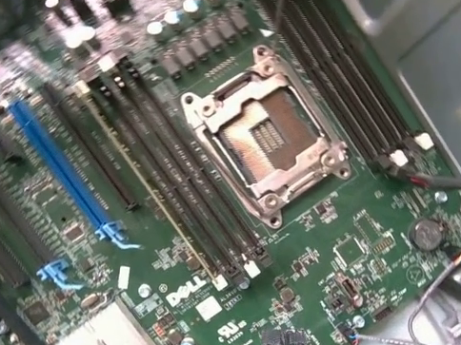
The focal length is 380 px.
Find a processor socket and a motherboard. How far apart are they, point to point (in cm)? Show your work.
Processor socket: pixel (262, 129), depth ≈ 24.1 cm
Motherboard: pixel (184, 189), depth ≈ 23.7 cm
Difference in the image plane ≈ 6.3 cm
Depth difference = 24.1 − 23.7 = 0.4 cm
Distance = √(difference in the image plane² + depth difference²) = √(6.3² + 0.4²) = 6.3 cm
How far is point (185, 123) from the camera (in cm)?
23.7
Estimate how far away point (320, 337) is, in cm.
24.9
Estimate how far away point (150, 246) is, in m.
0.238
